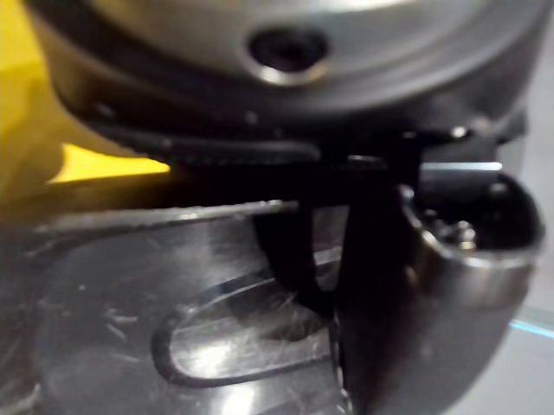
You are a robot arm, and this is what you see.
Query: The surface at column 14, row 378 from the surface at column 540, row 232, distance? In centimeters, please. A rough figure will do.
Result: 12
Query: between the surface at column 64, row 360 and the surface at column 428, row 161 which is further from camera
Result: surface at column 64, row 360
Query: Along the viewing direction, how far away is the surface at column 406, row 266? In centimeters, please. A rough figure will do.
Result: 5
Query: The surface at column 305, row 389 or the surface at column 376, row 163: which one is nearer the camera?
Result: surface at column 376, row 163
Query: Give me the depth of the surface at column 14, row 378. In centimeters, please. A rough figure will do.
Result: 6
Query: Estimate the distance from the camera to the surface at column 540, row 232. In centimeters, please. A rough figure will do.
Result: 4
